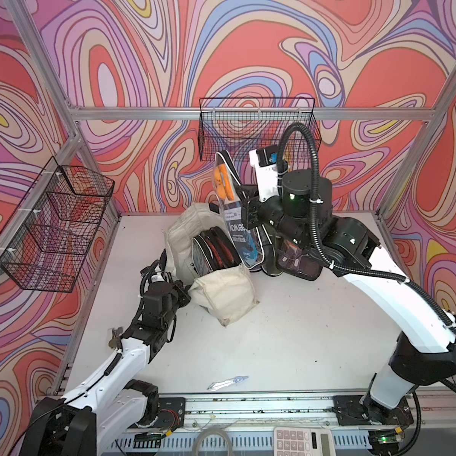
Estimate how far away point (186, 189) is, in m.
1.171
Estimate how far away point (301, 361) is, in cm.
83.9
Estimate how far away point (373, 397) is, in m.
0.637
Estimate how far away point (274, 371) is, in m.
0.822
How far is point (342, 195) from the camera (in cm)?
120.4
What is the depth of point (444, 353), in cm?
41.0
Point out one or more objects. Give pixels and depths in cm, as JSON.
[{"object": "aluminium rail front", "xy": [326, 406], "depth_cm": 77.7}, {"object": "small foil wrapper", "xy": [216, 385], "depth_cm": 79.2}]
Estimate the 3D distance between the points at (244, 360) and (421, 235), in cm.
77.7
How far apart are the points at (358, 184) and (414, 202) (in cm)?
21.9
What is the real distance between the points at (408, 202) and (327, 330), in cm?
60.8
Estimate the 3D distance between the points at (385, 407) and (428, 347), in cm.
30.0
